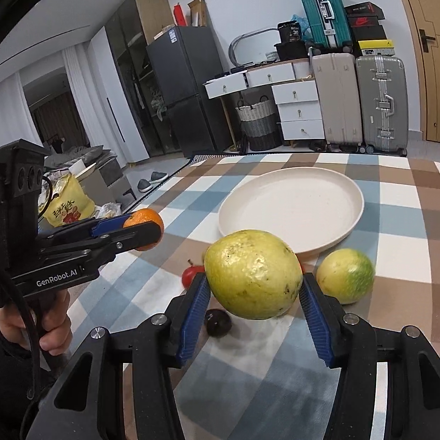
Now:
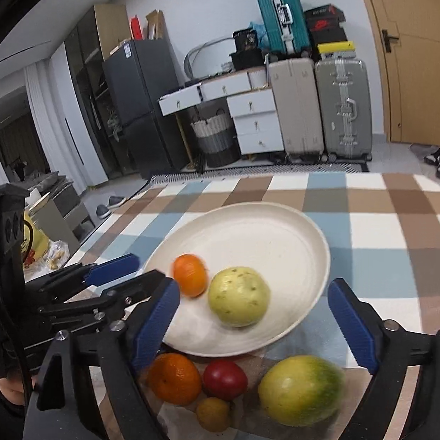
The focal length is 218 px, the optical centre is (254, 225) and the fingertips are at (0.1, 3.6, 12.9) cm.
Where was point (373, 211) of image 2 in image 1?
[398, 182]
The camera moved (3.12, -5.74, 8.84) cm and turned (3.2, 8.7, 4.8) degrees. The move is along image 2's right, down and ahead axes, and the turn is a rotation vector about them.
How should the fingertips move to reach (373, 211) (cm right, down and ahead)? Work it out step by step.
In image 1: (398, 182)
Lens distortion: too large to triangulate
Depth by eye ~ 28.0 cm
Right of the camera ~ 17.2 cm
Down from the camera ~ -2.0 cm
From the fingertips = (right, down, depth) - fingertips = (17.2, -2.0, 28.0) - (0.1, 3.6, 12.9) = (17.1, -5.6, 15.1) cm
Between the fingers? no
